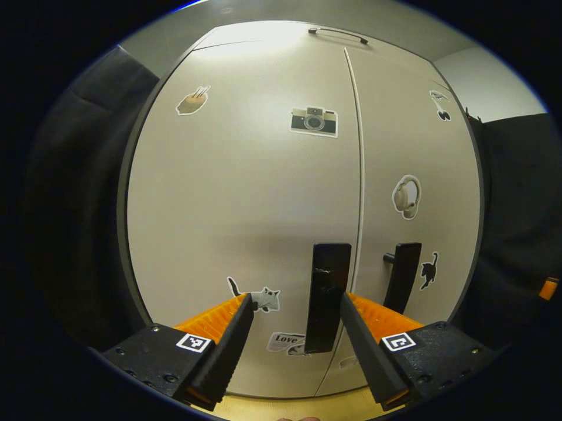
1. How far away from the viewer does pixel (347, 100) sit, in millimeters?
Pixel (347, 100) sits about 170mm away.
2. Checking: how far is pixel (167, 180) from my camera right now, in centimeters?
16.9cm or so.
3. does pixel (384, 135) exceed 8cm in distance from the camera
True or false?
true
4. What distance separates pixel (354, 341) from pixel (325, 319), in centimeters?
Close to 5.2cm.
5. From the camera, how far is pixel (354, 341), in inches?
The depth is 3.2in.
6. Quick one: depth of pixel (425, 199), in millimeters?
Looks like 173mm.
